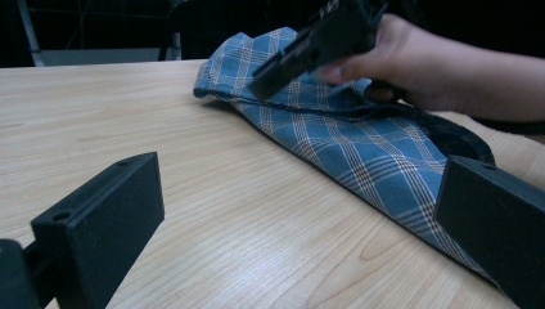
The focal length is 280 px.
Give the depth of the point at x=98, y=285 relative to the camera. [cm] 6.1 centimeters.
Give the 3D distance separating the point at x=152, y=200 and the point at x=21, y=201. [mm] 153 millimeters.
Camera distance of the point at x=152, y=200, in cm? 8.5 centimeters.
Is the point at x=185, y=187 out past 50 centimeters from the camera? No.
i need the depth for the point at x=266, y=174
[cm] 23.6 centimeters.
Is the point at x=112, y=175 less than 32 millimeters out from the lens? No.
